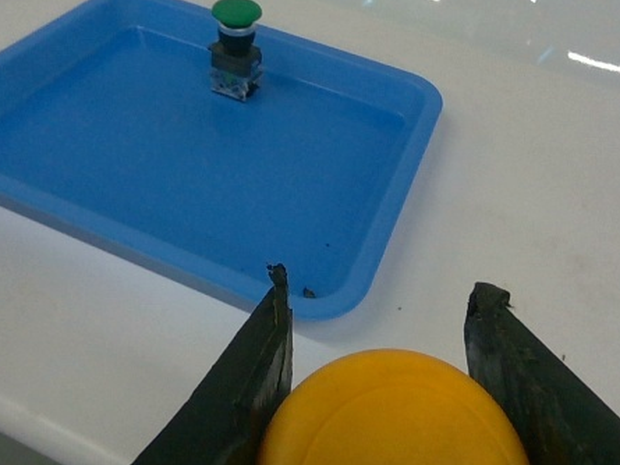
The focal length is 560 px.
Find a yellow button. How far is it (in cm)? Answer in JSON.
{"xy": [394, 430], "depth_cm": 6.9}
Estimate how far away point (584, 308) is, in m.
0.362
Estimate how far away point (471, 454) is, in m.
0.069
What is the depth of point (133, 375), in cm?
29.1
